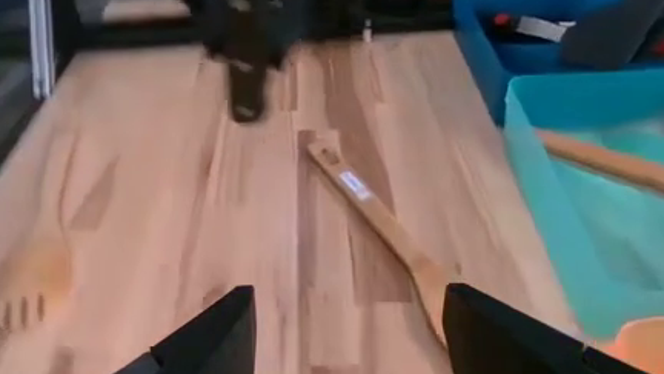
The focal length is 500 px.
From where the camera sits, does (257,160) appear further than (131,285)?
Yes

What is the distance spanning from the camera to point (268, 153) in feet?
1.702

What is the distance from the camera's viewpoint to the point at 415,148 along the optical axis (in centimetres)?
51.8

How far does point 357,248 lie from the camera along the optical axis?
0.417 meters

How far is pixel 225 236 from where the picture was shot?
1.411 ft

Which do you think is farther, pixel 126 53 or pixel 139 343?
pixel 126 53

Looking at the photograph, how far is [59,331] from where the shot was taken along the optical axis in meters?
0.358

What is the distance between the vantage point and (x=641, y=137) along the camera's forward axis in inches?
20.30

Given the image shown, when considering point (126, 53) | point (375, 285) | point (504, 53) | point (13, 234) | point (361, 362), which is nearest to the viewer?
point (361, 362)

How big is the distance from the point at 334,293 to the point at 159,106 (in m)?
0.343

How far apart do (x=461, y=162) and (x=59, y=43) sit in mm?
563

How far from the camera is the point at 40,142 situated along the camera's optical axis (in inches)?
21.29

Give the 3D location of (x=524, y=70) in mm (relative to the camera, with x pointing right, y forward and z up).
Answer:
(226, 602, 136)

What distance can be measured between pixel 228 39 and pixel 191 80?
0.454m

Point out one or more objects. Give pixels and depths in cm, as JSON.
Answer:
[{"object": "pale wooden spatula", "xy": [378, 225], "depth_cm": 42.6}]

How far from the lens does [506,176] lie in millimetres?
483

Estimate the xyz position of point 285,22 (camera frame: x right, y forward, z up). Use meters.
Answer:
(-0.020, 0.214, 0.069)

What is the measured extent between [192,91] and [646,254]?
0.505 m
